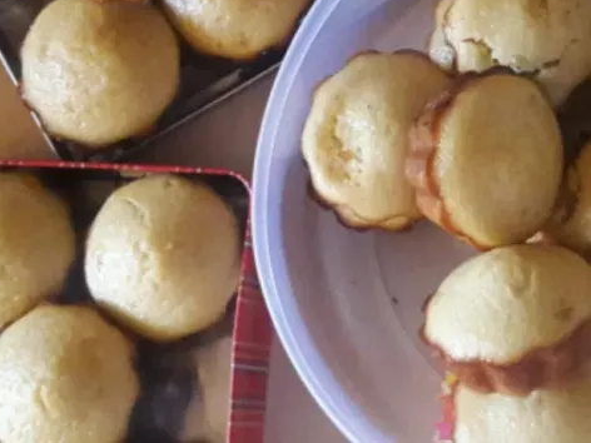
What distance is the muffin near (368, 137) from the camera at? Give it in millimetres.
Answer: Its depth is about 617mm.
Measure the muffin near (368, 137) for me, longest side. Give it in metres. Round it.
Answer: I'd guess 0.07m.
